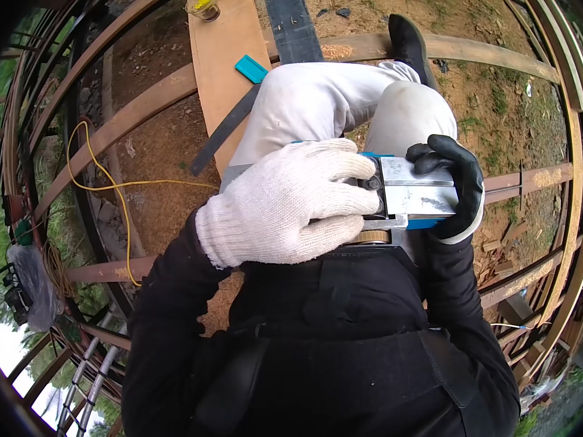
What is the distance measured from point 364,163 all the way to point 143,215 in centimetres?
209.8

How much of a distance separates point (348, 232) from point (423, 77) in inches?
21.65

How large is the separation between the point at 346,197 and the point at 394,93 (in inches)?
8.67

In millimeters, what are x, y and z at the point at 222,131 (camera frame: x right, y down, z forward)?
(-162, -198, 470)

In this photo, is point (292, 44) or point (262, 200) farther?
point (292, 44)

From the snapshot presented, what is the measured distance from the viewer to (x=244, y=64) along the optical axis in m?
0.415

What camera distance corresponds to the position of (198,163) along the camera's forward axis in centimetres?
49.7

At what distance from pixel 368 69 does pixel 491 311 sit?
2788mm

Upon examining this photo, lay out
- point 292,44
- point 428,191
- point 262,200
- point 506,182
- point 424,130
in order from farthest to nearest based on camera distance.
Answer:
1. point 506,182
2. point 292,44
3. point 424,130
4. point 428,191
5. point 262,200

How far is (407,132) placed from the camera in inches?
10.55

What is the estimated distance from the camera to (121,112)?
1.656ft

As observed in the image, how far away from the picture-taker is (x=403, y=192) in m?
0.216

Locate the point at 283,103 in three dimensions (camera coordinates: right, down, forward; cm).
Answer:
(-1.4, -16.0, 28.2)

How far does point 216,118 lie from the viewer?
1.531 feet

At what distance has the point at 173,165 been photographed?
155.8cm

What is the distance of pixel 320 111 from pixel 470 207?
0.247 meters

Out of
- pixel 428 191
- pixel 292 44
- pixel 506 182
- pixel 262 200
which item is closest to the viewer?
pixel 262 200

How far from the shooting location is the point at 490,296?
659 millimetres

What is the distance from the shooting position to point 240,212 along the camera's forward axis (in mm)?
181

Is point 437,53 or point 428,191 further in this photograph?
point 437,53

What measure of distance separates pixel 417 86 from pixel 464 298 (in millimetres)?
332

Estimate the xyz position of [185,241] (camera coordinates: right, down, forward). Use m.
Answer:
(-0.101, 0.022, 0.196)

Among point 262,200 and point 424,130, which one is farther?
point 424,130
